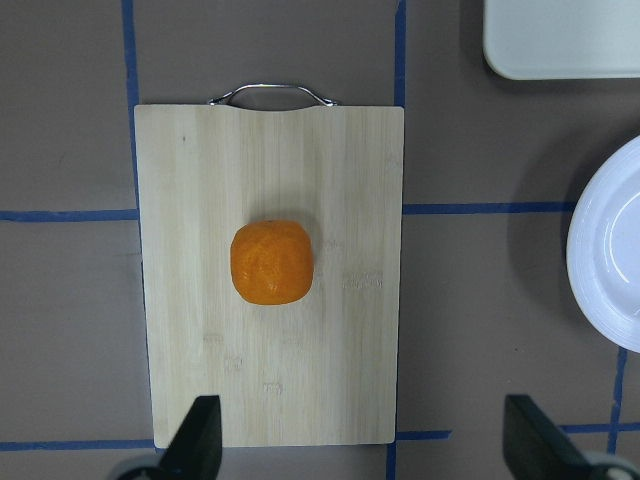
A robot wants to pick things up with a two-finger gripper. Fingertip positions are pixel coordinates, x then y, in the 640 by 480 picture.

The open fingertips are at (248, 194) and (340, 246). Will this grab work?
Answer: No

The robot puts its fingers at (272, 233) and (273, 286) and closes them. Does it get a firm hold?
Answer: No

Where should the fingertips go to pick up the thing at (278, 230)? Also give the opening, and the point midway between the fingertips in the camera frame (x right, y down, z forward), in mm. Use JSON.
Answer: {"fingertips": [[220, 262], [325, 258]], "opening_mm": 89, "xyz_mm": [-42, 16, 396]}

